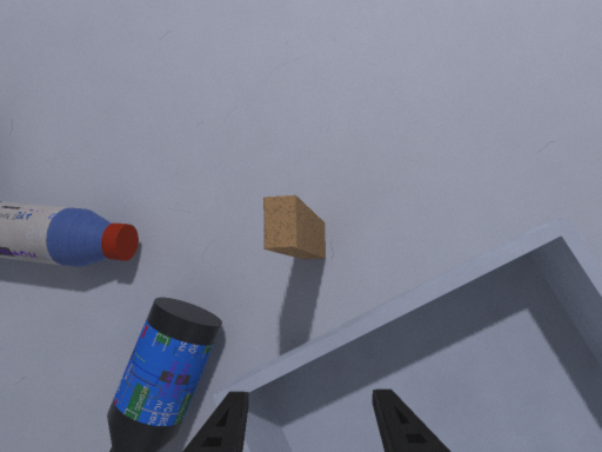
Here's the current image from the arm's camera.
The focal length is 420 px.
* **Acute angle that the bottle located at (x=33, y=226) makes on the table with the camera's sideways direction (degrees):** 6
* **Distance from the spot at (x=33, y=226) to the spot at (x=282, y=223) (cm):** 22.8
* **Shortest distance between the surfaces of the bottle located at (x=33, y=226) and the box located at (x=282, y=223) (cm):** 13.8
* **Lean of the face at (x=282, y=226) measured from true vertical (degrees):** 90
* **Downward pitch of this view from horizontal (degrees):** 76
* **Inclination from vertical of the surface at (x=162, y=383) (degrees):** 62
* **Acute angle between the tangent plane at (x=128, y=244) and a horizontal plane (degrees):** 90
